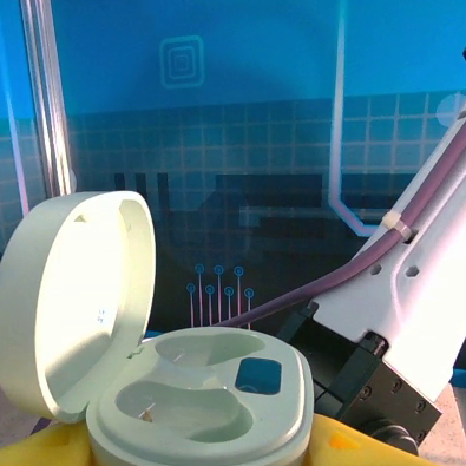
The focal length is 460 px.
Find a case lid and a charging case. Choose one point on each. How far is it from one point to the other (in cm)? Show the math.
Case lid: pixel (73, 287), depth ~ 9.4 cm
Charging case: pixel (197, 414), depth ~ 8.1 cm
Offset across the image ~ 3.3 cm
Depth offset = 9.4 - 8.1 = 1.3 cm
Straight-line distance = sqrt(offset across the image**2 + depth offset**2) = sqrt(3.3**2 + 1.3**2) = 3.5 cm
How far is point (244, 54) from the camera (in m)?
0.697
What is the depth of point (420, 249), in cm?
21.1
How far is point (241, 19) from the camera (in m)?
0.684
